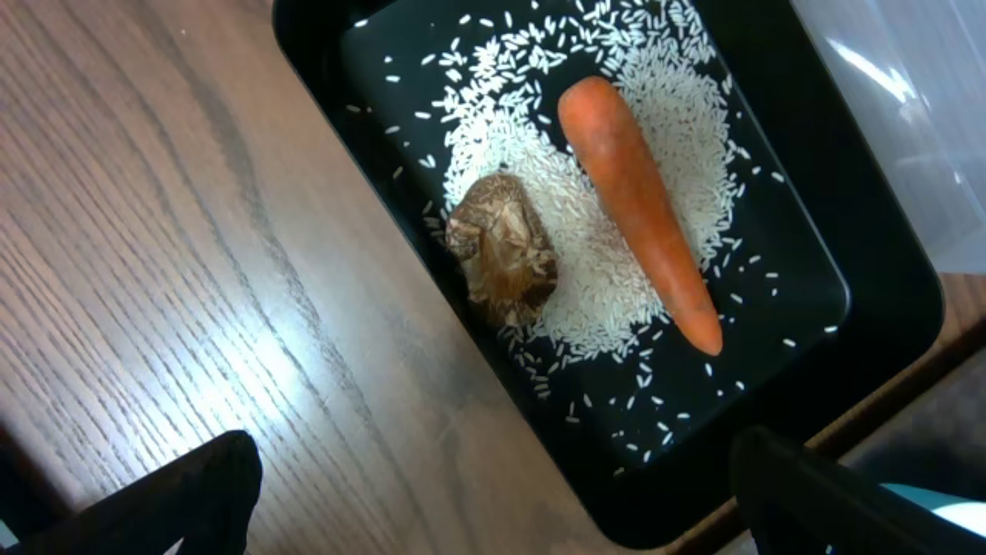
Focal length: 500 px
State the lateral offset of the black tray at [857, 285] with respect to the gripper tips. Probably 184 millimeters right.
To center the carrot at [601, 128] on the gripper's axis, what sideways and vertical motion is required? 44 millimeters right and 36 millimeters up, then it's aligned.
How much does the wrist need to advance for the fingertips to be even with the black tray? Approx. 155 millimeters.
